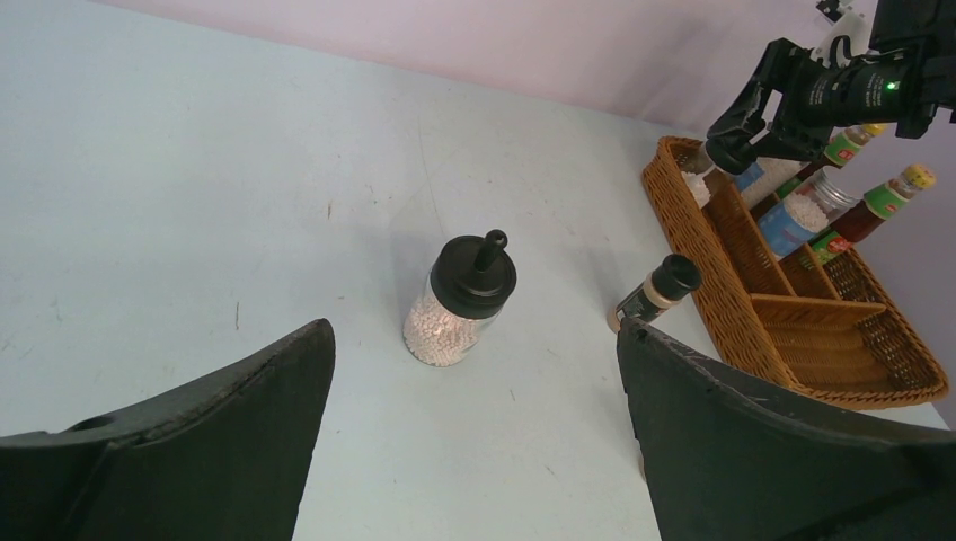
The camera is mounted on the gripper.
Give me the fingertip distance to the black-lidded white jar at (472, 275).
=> 0.20 meters
